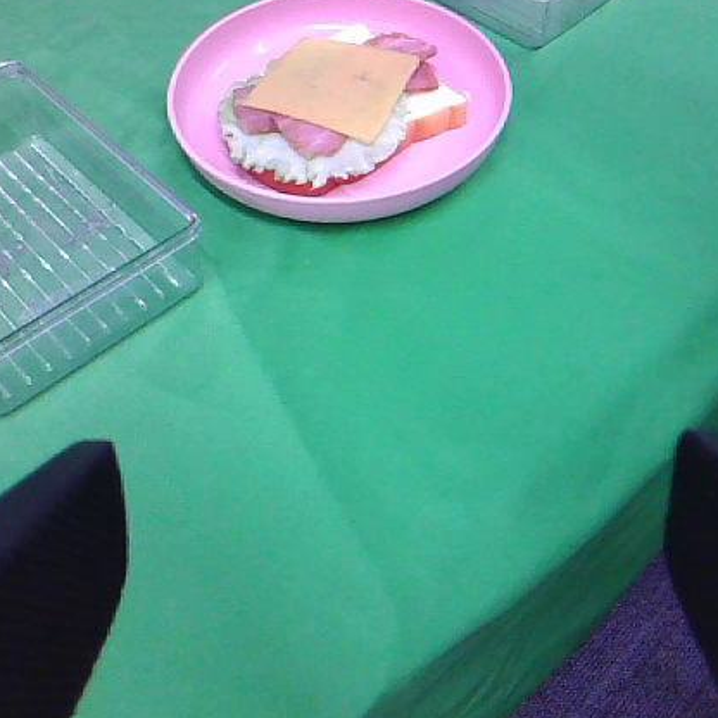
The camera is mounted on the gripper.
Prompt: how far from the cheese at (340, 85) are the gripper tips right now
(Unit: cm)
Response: about 42.4 cm

